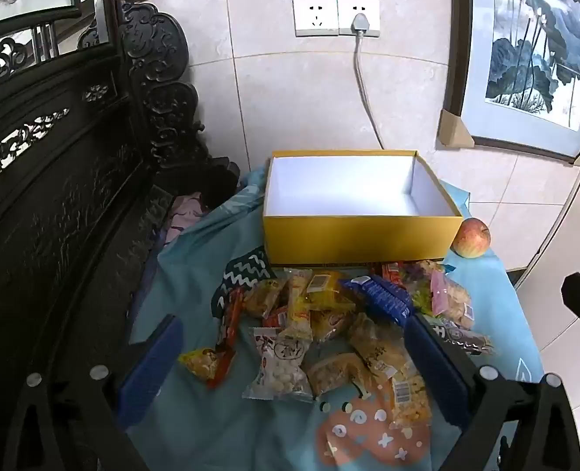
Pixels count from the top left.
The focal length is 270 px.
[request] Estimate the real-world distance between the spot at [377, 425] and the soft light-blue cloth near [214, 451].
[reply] It's about 20.9 centimeters.
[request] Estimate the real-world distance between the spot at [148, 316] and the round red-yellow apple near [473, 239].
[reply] It's about 58.5 centimeters.
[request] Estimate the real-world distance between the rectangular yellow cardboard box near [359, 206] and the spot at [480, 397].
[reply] It's about 54.3 centimeters.
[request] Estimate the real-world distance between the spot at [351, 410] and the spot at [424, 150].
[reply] It's about 60.0 centimeters.
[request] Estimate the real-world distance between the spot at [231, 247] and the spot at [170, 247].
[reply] It's about 11.8 centimeters.
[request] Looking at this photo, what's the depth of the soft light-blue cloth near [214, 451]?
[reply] Its depth is about 24.5 centimeters.
